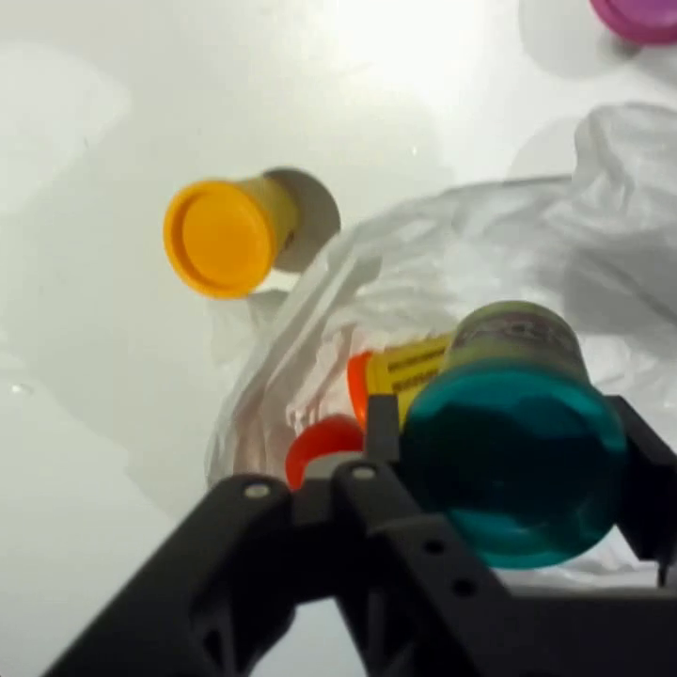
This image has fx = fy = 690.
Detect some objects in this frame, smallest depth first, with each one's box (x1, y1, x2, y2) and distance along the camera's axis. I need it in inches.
orange lid container: [163, 177, 299, 298], 11.7 in
orange lid container: [346, 335, 450, 428], 12.4 in

